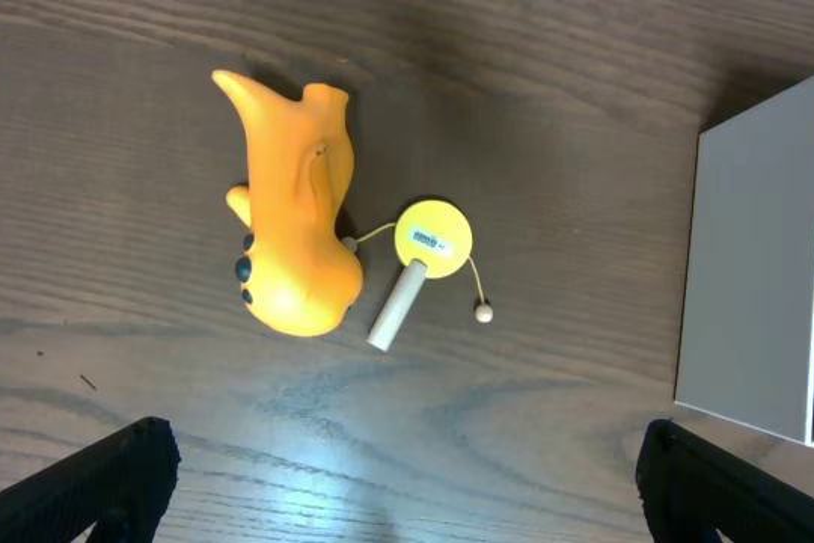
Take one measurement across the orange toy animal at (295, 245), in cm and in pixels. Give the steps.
True span ≈ 13.0 cm
Edge pixels: (281, 96), (305, 335)
Span in pixels = √((305 - 281)² + (335 - 96)²) = 240 px
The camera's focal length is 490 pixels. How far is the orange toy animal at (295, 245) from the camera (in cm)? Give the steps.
Depth = focal length × true span / span in pixels = 490 × 13.0 / 240 = 26.5 cm
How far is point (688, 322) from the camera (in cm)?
32.5
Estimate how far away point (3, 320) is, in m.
0.30
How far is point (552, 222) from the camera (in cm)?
32.8
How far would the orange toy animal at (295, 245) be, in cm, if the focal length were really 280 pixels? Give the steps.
Depth = focal length × true span / span in pixels = 280 × 13.0 / 240 = 15.2 cm
